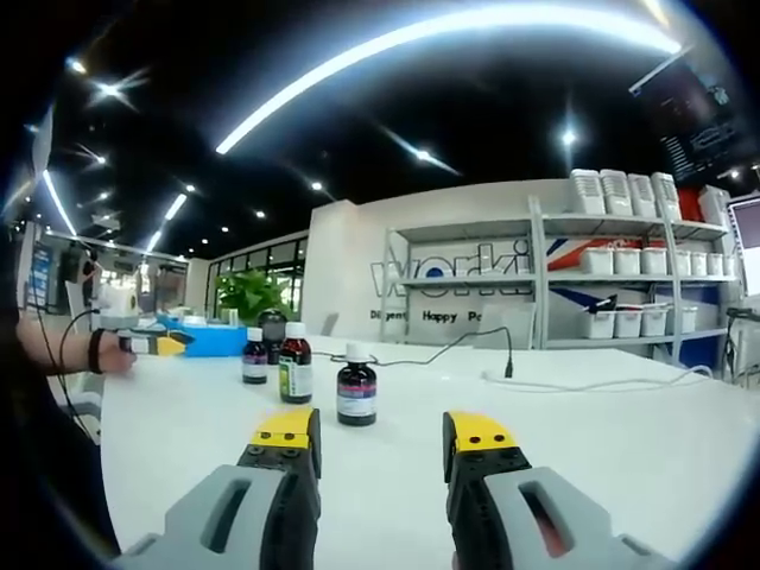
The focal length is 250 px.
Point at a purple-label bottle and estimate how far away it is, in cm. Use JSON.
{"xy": [358, 392], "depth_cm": 26.5}
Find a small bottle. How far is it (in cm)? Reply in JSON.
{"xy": [254, 356], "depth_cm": 37.9}
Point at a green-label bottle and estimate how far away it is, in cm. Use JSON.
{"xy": [295, 363], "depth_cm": 32.0}
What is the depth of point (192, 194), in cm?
317.2
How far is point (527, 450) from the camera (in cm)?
18.5
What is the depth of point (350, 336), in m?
3.36
